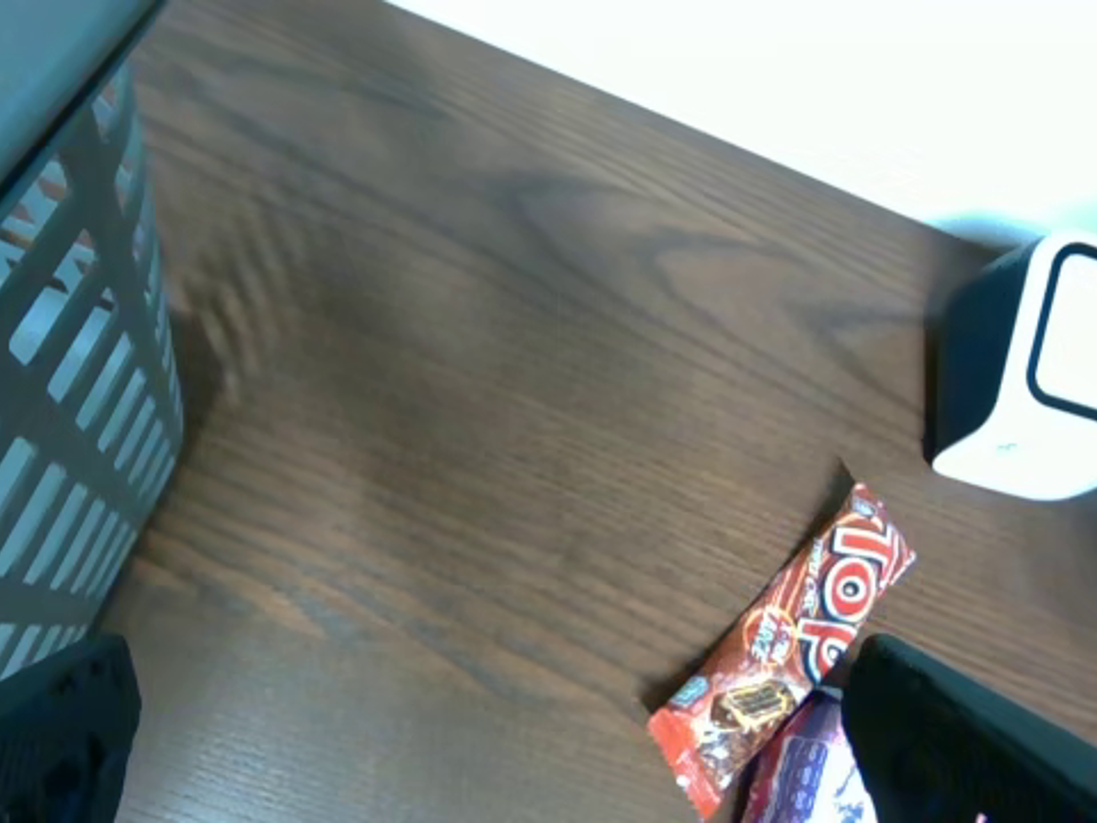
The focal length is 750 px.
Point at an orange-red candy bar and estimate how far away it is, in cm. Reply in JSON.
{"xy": [791, 636], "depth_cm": 34.7}
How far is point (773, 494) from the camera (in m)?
0.393
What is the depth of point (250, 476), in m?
0.336
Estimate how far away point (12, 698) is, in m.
0.074
